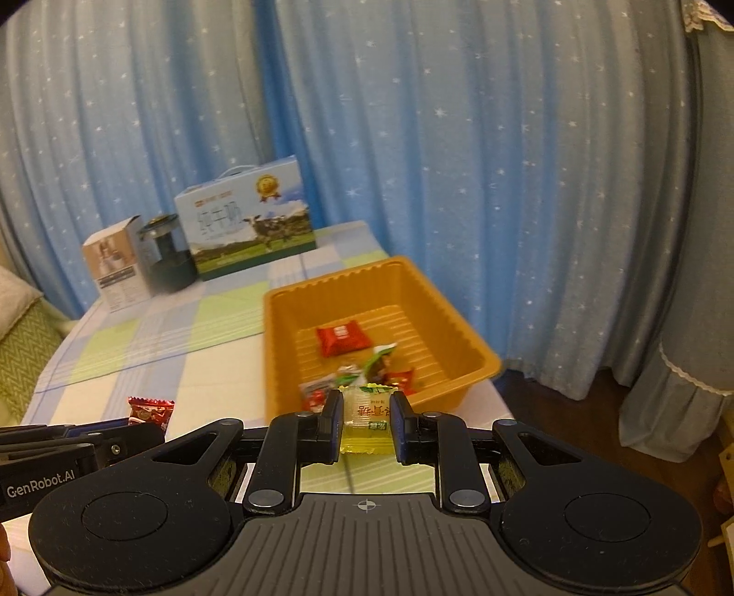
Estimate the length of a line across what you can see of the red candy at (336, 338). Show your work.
Actual span ≈ 5.7 cm
Edges: (320, 343), (363, 332)
Span in the image = sqrt((363 - 320)^2 + (343 - 332)^2) = 44 px
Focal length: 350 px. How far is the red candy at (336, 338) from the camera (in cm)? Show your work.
Distance from the camera = focal length * actual span / span in the image = 350 * 5.7 / 44 = 45.3 cm
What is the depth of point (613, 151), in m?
0.657
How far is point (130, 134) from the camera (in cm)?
75.4
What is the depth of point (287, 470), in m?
0.066
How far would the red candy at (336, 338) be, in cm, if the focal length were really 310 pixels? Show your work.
Distance from the camera = focal length * actual span / span in the image = 310 * 5.7 / 44 = 40.2 cm
